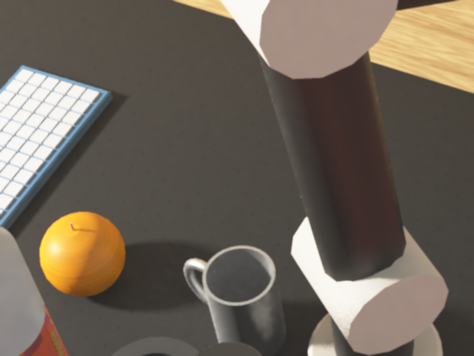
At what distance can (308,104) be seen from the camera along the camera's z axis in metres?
0.714

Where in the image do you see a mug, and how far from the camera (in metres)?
[241,285], 1.067 metres

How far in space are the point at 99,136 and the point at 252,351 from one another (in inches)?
17.86

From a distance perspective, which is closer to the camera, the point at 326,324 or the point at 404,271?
the point at 404,271

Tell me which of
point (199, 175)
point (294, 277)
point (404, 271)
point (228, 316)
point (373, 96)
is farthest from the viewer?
point (199, 175)

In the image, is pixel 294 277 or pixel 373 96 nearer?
pixel 373 96

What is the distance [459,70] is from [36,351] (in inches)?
22.52

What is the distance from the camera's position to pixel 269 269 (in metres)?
1.025

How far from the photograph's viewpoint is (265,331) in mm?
1023

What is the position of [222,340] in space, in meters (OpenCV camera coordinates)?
(-0.013, 0.151, 1.047)

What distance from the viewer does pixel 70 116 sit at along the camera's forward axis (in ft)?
4.207

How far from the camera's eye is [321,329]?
102.6 centimetres

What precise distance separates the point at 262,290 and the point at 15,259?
0.282 meters

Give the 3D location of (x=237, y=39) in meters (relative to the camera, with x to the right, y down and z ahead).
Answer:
(0.000, -0.166, 1.355)

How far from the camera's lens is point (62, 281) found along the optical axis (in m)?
1.088

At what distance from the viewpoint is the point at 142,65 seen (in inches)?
53.08

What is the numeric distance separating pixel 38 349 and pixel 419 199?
1.430 feet

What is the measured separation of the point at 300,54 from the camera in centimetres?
65.1
